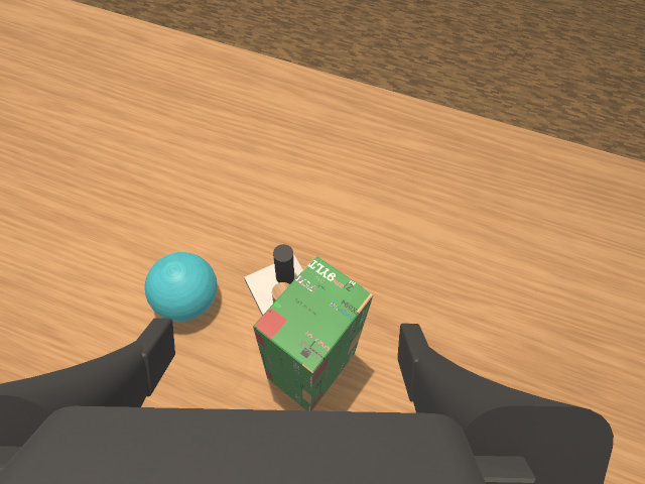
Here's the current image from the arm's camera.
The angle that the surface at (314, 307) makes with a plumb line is 90°.
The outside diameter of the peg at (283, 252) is 0.02 m.
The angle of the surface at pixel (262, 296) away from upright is 89°.
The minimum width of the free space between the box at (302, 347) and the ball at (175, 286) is 0.08 m.
